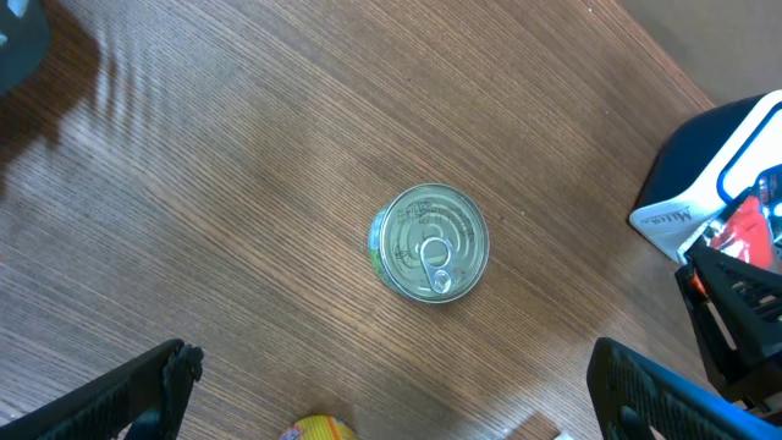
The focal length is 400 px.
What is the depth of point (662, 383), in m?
0.071
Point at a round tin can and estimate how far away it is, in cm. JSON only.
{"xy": [428, 243], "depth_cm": 25.1}
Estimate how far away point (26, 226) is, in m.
0.213
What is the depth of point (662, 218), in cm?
31.6
